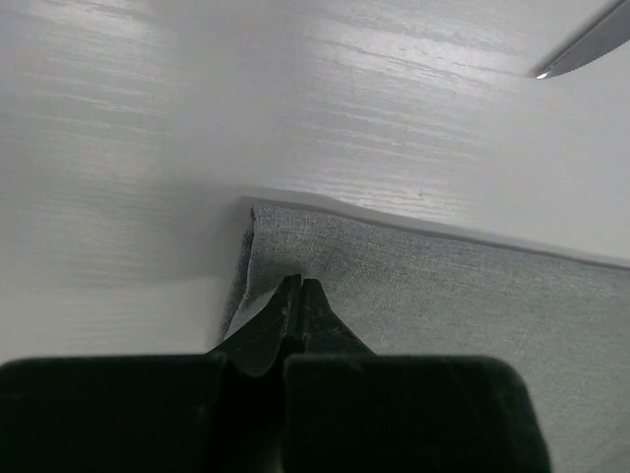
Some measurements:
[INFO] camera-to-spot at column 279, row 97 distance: 127 millimetres
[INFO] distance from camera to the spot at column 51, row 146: 118 millimetres
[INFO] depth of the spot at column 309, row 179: 143 millimetres
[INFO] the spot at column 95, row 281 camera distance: 142 millimetres
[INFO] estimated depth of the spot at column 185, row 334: 162 millimetres
